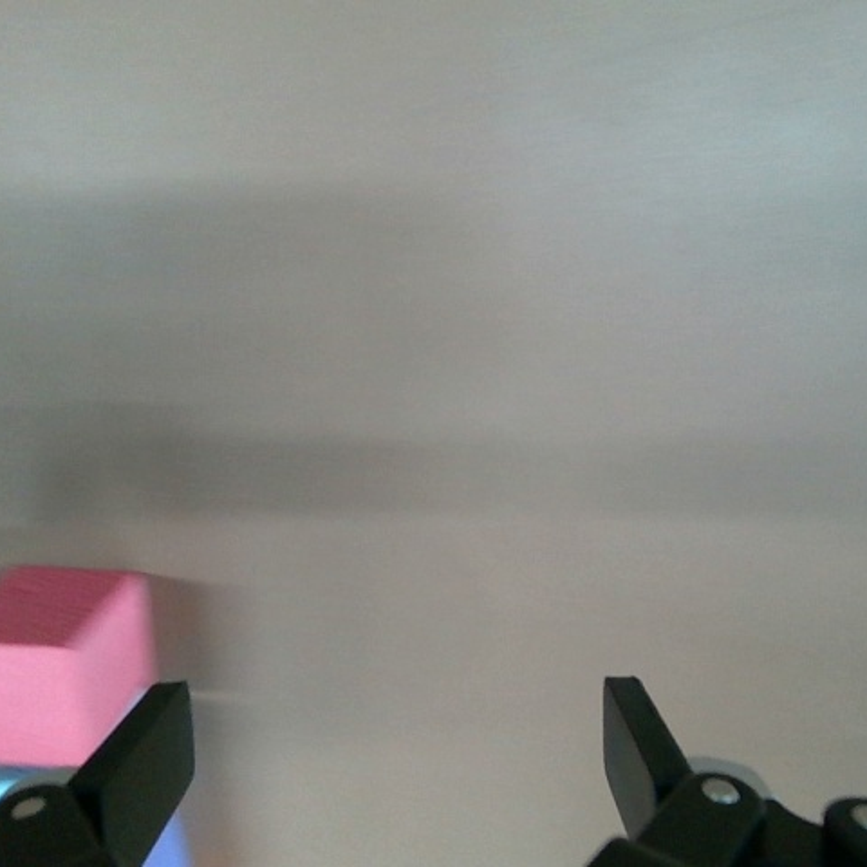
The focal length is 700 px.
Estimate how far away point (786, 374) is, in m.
0.28
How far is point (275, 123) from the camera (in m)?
0.25
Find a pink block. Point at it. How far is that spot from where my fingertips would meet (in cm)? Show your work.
Where the fingertips would meet: at (399, 690), depth ≈ 16.4 cm
Pink block: at (37, 667), depth ≈ 26.3 cm
Ahead = object depth - fingertip depth = 26.3 - 16.4 = 9.9 cm
Right of the fingertips ≈ -14.4 cm
Down from the fingertips ≈ 2.8 cm
Straight-line distance = sqrt(ahead^2 + right^2 + down^2) = sqrt(9.9^2 + (-14.4)^2 + 2.8^2) = 17.7 cm
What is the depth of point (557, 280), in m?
0.27
